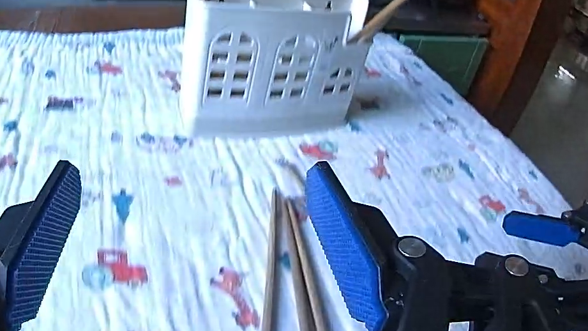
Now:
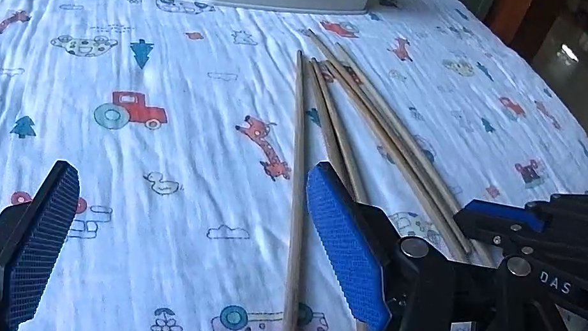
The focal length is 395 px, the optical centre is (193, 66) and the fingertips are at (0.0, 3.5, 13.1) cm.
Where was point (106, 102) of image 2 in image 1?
[92, 262]
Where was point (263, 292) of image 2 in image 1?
out of view
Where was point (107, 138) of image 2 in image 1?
[95, 299]
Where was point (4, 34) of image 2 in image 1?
out of view
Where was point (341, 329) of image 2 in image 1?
out of view
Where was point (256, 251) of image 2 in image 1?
out of view
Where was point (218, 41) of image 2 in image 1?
[195, 185]
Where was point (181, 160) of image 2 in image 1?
[160, 317]
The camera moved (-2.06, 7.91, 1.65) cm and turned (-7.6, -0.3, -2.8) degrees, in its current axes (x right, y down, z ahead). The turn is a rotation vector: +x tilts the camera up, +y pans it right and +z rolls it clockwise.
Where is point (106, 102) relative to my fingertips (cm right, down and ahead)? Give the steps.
In image 1: (92, 262)
Lens distortion: too large to triangulate
Estimated depth ≈ 25.4 cm
Right of the camera = (x - centre x) * depth / focal length = (106 - 193) * 25.4 / 395 = -5.6 cm
Down from the camera = (y - centre y) * depth / focal length = (102 - 66) * 25.4 / 395 = 2.3 cm
Offset = (right, down, depth) - fingertips = (-5.6, 2.3, 25.4) - (0.0, 3.5, 13.1) = (-5.6, -1.2, 12.3) cm
Would closing now pinch that exact spot? no
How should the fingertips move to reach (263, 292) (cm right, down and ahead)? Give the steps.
In image 1: out of view, so can't triangulate
Estimated depth ≈ 16.6 cm
Right of the camera ≈ 3.4 cm
Down from the camera ≈ 10.9 cm
Offset = (right, down, depth) - fingertips = (3.4, 10.9, 16.6) - (0.0, 3.5, 13.1) = (3.4, 7.4, 3.5) cm
Would closing now pinch that exact spot? no
